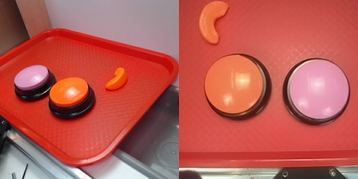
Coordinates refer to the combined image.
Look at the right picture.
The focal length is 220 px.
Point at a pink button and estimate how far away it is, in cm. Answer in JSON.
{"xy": [317, 89], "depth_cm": 27.1}
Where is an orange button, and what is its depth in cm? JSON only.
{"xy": [236, 85], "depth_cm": 26.6}
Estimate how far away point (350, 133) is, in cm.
29.9
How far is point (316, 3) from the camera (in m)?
0.31
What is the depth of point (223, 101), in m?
0.27
